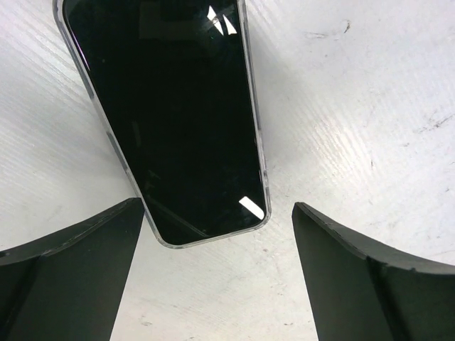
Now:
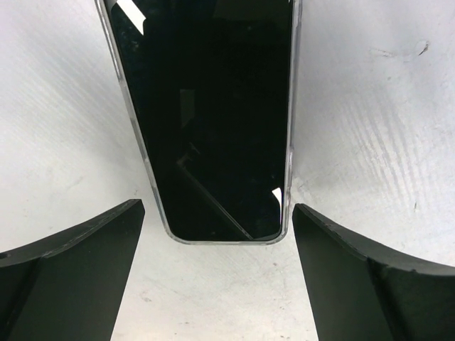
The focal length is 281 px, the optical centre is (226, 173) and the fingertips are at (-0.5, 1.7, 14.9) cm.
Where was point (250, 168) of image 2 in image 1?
[227, 158]
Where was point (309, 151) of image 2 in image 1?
[275, 133]
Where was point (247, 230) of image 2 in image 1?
[233, 221]
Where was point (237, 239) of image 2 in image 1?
[226, 231]
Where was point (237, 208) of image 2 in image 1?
[222, 200]
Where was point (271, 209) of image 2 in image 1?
[252, 193]
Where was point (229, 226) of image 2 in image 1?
[217, 220]
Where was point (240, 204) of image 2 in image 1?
[223, 195]
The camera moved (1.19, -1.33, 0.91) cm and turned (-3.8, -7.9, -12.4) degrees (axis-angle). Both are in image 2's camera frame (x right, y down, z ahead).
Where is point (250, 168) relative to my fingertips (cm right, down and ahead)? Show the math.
Match in image 1: (227, 158)
Lens distortion: small
With the camera's turn undone = (227, 158) rotated by (3.8, 7.9, 12.4) degrees = (271, 144)
Shift in y = 144 - 168 = -24 px
Pixels from centre = 144 - 173 = -29 px
Depth = (focal length * move down - pixels from centre * move ahead) / shift = (281 * (-1.33) - (-29) * 0.91) / (-24) = (-373.73 - (-26.39)) / (-24) = -347.34 / (-24) = 14.5 cm
Right of the camera = (x - centre x) * depth / focal length = (250 - 226) * 14.5 / 281 = 1.2 cm
Down from the camera = (y - centre y) * depth / focal length = (168 - 173) * 14.5 / 281 = -0.3 cm
Offset = (right, down, depth) - fingertips = (1.2, -0.3, 14.5) - (-0.5, 1.7, 14.9) = (1.7, -2.0, -0.4) cm
Would closing now pinch that exact spot? maybe
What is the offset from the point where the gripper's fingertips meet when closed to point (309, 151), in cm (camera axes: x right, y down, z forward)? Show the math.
Match in image 1: (275, 133)
Lens distortion: small
With the camera's turn undone = (275, 133) rotated by (3.8, 7.9, 12.4) degrees = (327, 128)
Shift in y = 128 - 151 = -23 px
Pixels from centre = 128 - 173 = -45 px
Depth = (focal length * move down - pixels from centre * move ahead) / shift = (281 * (-1.33) - (-45) * 0.91) / (-23) = (-373.73 - (-40.95)) / (-23) = -332.78 / (-23) = 14.5 cm
Right of the camera = (x - centre x) * depth / focal length = (309 - 226) * 14.5 / 281 = 4.3 cm
Down from the camera = (y - centre y) * depth / focal length = (151 - 173) * 14.5 / 281 = -1.1 cm
Offset = (right, down, depth) - fingertips = (4.3, -1.1, 14.5) - (-0.5, 1.7, 14.9) = (4.8, -2.8, -0.4) cm
Would closing now pinch that exact spot? no
